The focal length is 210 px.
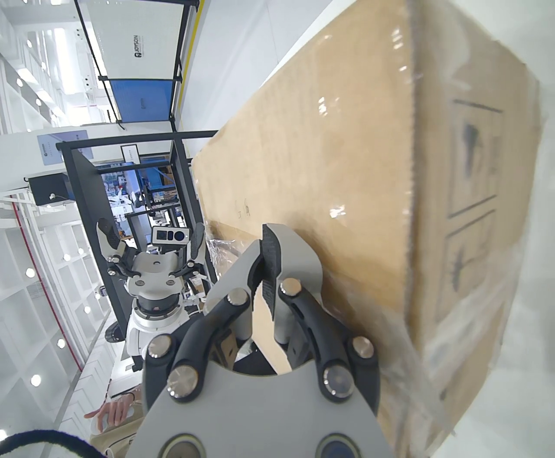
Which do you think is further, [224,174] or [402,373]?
[224,174]

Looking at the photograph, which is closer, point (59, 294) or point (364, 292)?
point (364, 292)

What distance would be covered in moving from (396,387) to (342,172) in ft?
0.292

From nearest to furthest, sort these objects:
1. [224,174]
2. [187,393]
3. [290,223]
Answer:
[187,393] < [290,223] < [224,174]

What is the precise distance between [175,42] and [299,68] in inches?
114.48

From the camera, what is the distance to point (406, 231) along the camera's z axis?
0.064m

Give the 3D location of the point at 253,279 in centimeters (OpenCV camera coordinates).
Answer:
(-0.7, 2.4, 9.7)

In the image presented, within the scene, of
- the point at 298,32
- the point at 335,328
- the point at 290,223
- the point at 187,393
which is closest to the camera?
the point at 187,393

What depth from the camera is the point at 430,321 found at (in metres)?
0.073

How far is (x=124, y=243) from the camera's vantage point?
0.275 metres

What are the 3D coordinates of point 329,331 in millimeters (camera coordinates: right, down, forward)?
(20, 34, 68)

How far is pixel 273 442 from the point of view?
0.149ft

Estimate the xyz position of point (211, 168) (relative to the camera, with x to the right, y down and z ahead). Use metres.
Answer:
(-0.064, -0.067, 0.233)

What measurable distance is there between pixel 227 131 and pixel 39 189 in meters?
3.918

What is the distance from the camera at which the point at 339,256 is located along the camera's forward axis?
9.3cm

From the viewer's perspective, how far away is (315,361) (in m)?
0.062

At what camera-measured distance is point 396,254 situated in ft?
0.226

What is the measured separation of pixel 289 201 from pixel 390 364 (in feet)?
0.284

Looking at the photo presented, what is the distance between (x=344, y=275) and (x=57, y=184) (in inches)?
154.46

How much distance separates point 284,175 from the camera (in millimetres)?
114

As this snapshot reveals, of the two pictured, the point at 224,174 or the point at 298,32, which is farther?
the point at 298,32

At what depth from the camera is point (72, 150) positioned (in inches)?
23.12

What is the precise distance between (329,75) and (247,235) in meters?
0.139
